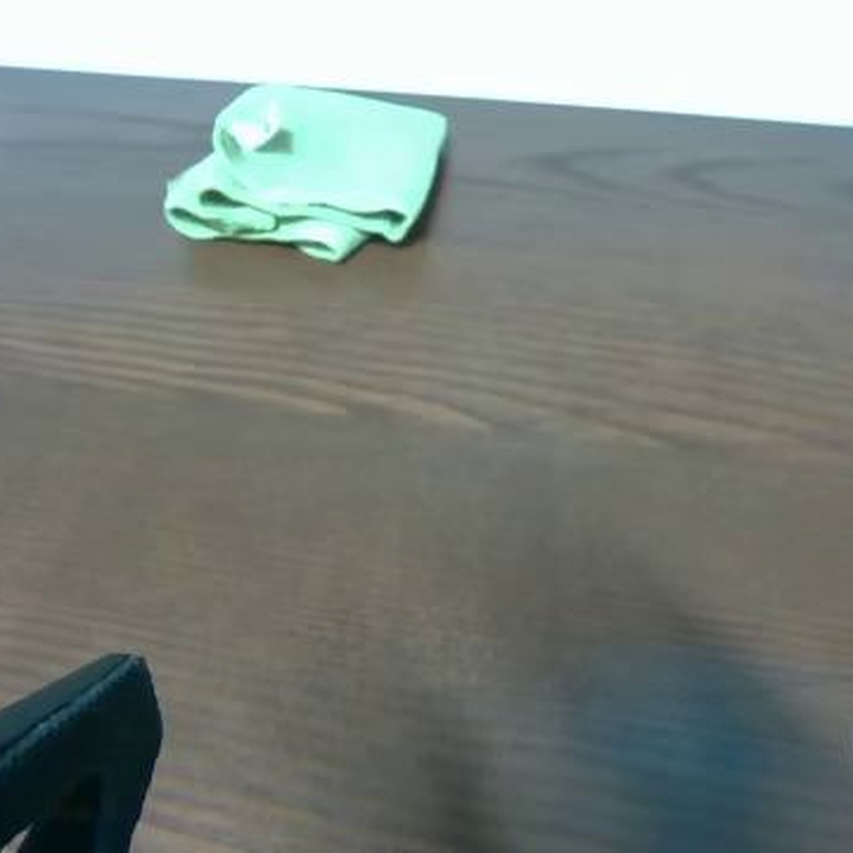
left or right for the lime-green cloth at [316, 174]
Left.
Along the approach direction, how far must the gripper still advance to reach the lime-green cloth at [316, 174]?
Approximately 0.37 m.
